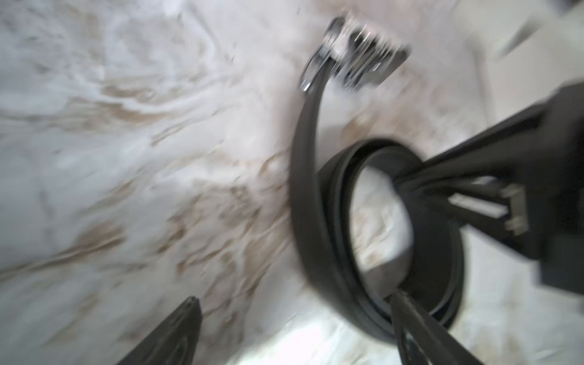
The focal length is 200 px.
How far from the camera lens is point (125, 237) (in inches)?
3.89

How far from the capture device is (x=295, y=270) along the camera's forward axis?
0.131 metres

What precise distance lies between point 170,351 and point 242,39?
17.1cm

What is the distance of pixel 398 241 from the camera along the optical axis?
173 mm

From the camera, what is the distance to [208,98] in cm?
12.8

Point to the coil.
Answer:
(312, 227)

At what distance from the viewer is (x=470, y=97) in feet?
0.915

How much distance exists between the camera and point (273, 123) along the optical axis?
0.473ft

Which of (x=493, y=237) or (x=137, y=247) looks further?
(x=493, y=237)

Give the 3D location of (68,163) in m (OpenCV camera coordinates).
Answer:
(-0.102, -0.012, 0.095)

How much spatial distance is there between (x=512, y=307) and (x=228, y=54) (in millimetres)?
365

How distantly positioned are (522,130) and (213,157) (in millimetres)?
171

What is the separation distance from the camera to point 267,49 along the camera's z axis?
0.507ft

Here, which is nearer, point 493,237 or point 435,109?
point 493,237

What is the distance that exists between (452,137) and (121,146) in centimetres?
30.9

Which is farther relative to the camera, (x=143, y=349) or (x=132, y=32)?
(x=132, y=32)

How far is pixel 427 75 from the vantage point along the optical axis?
9.56 inches

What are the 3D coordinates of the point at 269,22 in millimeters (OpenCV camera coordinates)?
(-14, -122, 160)
